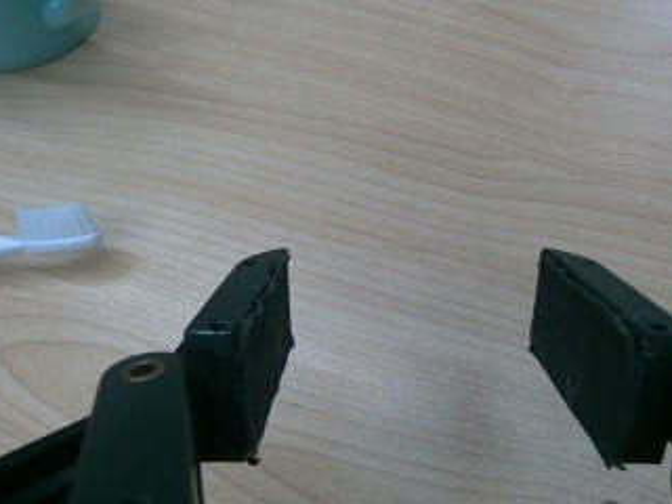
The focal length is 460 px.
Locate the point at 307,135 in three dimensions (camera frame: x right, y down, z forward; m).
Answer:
(-0.011, -0.047, 0.187)

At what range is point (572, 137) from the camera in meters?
0.177

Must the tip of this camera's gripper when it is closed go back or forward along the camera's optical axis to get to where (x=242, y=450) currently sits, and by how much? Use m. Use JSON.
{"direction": "back", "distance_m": 0.037}

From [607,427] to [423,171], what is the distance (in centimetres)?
11.9

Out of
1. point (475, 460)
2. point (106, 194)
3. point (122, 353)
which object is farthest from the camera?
point (106, 194)

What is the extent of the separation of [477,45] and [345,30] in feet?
0.208

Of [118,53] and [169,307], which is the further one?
[118,53]

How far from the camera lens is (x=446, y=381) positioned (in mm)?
135

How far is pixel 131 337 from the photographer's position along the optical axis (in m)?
0.150

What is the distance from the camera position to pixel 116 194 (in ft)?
0.590

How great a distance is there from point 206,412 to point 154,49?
0.202m

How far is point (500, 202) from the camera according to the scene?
164 mm

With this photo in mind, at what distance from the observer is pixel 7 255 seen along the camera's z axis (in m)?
0.159

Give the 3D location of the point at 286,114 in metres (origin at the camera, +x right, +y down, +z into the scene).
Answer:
(-0.020, -0.058, 0.194)

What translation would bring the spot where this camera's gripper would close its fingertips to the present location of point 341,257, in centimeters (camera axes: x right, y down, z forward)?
(-1.6, -0.7, 4.7)

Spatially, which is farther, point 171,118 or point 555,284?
point 171,118

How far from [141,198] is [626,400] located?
0.168 meters

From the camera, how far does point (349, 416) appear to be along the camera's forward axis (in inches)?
5.21

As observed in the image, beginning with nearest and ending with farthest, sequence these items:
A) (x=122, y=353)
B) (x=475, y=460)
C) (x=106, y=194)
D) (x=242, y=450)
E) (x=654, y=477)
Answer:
(x=242, y=450) → (x=654, y=477) → (x=475, y=460) → (x=122, y=353) → (x=106, y=194)

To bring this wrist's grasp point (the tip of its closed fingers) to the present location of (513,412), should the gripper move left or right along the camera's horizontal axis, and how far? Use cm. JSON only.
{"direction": "right", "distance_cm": 3.4}

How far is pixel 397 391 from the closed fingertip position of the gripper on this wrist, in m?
0.040

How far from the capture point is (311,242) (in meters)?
0.162

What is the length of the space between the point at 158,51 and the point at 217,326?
0.192 meters

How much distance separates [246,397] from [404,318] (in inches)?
3.18

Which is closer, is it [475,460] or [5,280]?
[475,460]

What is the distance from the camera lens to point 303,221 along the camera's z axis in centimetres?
16.7

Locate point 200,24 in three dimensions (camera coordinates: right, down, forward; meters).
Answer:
(-0.066, -0.112, 0.228)
